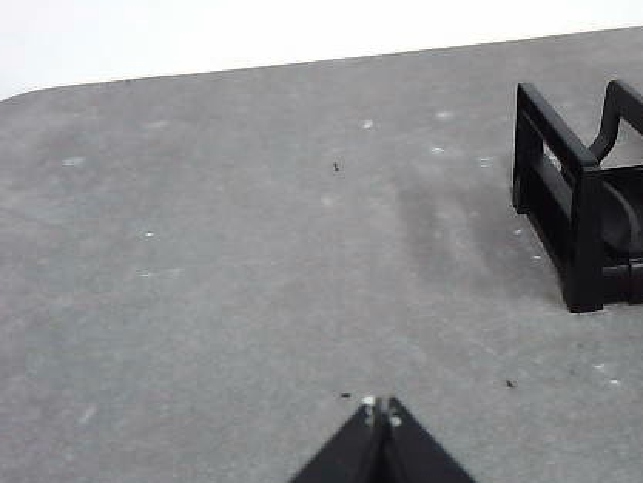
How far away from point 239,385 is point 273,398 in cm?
2.0

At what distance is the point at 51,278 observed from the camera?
16.67 inches

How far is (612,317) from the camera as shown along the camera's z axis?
0.327 metres

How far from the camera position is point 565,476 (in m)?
0.251

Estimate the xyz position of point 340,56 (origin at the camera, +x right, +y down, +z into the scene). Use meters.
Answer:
(0.020, -0.196, 0.758)

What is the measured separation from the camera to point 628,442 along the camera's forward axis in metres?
0.260

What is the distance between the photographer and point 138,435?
30.1cm

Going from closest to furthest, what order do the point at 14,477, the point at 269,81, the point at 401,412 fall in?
1. the point at 401,412
2. the point at 14,477
3. the point at 269,81

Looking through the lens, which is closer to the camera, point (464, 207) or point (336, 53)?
point (464, 207)

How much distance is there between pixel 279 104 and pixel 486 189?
10.16 inches

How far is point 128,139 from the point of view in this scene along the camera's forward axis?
24.13 inches

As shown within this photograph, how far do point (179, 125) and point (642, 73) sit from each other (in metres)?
0.409

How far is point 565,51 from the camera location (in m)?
0.686

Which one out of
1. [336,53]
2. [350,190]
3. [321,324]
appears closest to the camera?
[321,324]

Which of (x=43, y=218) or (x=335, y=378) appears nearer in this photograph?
(x=335, y=378)

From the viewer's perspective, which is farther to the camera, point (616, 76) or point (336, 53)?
point (336, 53)

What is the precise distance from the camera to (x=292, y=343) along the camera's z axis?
34.2 centimetres

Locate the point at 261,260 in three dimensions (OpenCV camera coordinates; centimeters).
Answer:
(-3.5, 1.1, 41.5)

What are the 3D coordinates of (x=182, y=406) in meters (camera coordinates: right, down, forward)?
(-0.061, 0.073, 0.313)

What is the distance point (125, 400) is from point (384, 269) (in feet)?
0.497

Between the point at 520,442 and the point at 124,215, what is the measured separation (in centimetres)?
31.9

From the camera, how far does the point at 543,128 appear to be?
35.8cm
